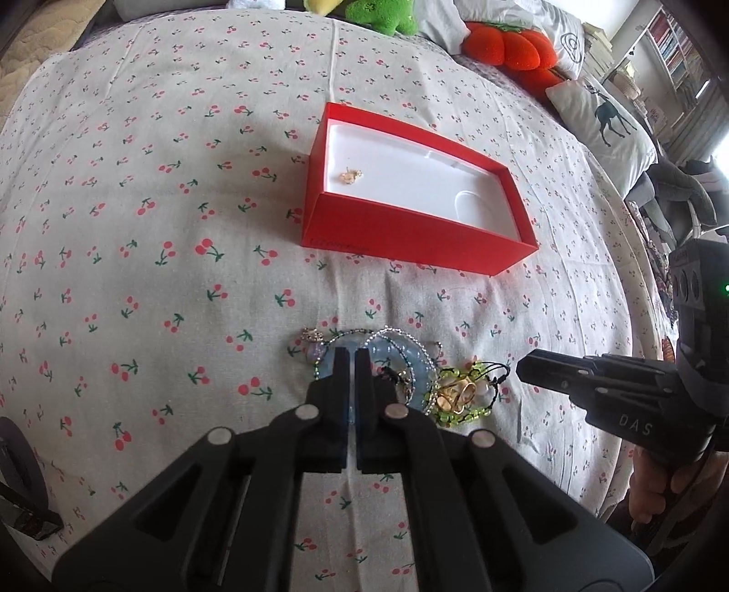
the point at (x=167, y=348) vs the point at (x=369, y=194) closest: the point at (x=167, y=348)
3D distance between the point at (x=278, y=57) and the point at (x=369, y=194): 25cm
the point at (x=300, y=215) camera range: 19cm
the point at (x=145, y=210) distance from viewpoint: 15cm
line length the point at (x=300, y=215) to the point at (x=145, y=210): 11cm
